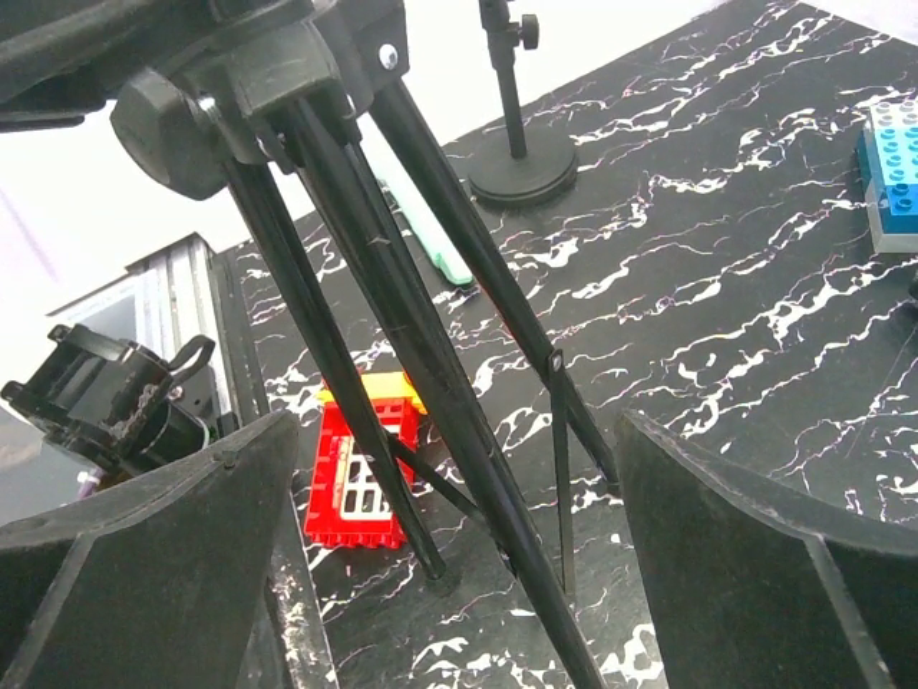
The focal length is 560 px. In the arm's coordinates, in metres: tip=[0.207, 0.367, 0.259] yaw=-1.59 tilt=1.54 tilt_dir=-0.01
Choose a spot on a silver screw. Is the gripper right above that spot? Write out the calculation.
Silver screw: at (387, 53)
Going straight down, the gripper lands at: (479, 473)
Offset right in the picture: about 0.000 m
Offset up in the picture: about 0.070 m
Picture right, in the arm's axes = (cos(yaw), sin(yaw)) = (cos(-1.59), sin(-1.59)) = (-0.019, -1.000)
Picture up, in the arm's axes = (-sin(yaw), cos(yaw)) = (1.000, -0.019)
Move = offset right * picture right + offset up * picture up = 0.000 * (-0.019, -1.000) + 0.070 * (1.000, -0.019) = (0.070, -0.001) m
Goal = tip + move = (0.207, 0.367) + (0.070, -0.001) = (0.277, 0.366) m
Distance to move = sqrt(0.070^2 + (-0.001)^2) = 0.070 m
Lined up (within 0.02 m)? 0.070 >= 0.02, so no
